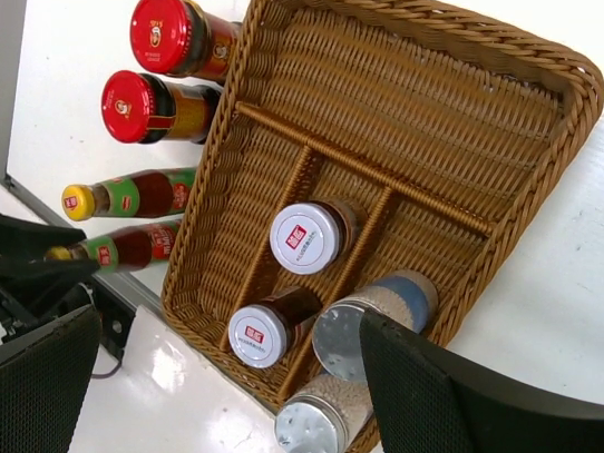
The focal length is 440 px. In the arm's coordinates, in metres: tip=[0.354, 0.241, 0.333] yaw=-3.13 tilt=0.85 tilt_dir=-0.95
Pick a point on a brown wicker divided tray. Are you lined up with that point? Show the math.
Brown wicker divided tray: at (409, 106)
Going straight down, the gripper lands at: (426, 223)
Offset right in the picture ≈ -0.023 m
Offset up in the picture ≈ 0.105 m
Picture right, in the arm's axes = (cos(yaw), sin(yaw)) = (cos(-3.13), sin(-3.13)) = (-1.000, -0.012)
Picture up, in the arm's axes = (-sin(yaw), cos(yaw)) = (0.012, -1.000)
Move = offset right · picture right + offset up · picture up = -0.023 · (-1.000, -0.012) + 0.105 · (0.012, -1.000) = (0.024, -0.105) m
Target = tip + move = (0.354, 0.241) + (0.024, -0.105) = (0.378, 0.136) m
Distance to move = √(0.024² + (-0.105)²) = 0.108 m
Lined up (within 0.02 m)? 0.108 ≥ 0.02, so no
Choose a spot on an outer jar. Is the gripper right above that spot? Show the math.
Outer jar: at (320, 421)
Going straight down, the gripper lands at: (426, 223)
Offset right in the picture ≈ -0.033 m
Offset up in the picture ≈ -0.140 m
Picture right, in the arm's axes = (cos(yaw), sin(yaw)) = (cos(-3.13), sin(-3.13)) = (-1.000, -0.012)
Picture up, in the arm's axes = (-sin(yaw), cos(yaw)) = (0.012, -1.000)
Move = offset right · picture right + offset up · picture up = -0.033 · (-1.000, -0.012) + (-0.140) · (0.012, -1.000) = (0.031, 0.140) m
Target = tip + move = (0.354, 0.241) + (0.031, 0.140) = (0.385, 0.381) m
Distance to move = √(0.031² + 0.140²) = 0.143 m
Lined up (within 0.02 m)? 0.143 ≥ 0.02, so no
